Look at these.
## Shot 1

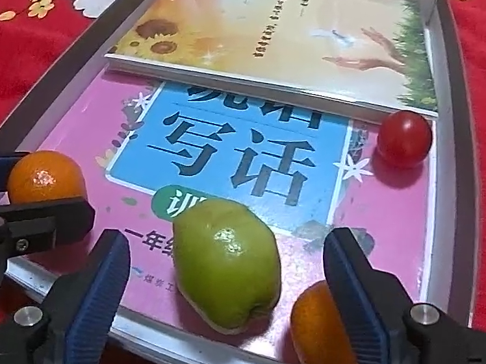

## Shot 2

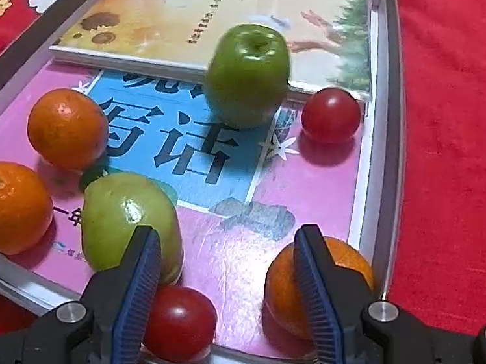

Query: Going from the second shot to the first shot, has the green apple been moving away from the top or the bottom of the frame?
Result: The top
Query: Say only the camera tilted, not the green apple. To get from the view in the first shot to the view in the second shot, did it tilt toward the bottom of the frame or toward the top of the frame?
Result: Toward the bottom of the frame
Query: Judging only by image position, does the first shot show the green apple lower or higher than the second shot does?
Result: Lower
